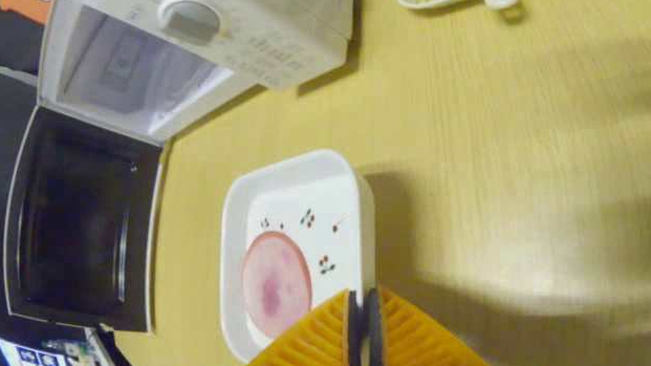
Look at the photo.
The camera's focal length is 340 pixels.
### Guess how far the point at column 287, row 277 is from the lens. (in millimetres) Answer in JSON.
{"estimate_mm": 204}

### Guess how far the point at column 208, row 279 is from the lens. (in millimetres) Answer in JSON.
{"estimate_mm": 340}

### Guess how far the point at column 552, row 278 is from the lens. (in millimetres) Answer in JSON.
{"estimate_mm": 132}

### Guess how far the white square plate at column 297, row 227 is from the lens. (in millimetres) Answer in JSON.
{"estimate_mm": 213}

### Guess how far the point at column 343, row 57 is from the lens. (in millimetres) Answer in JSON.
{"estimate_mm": 248}

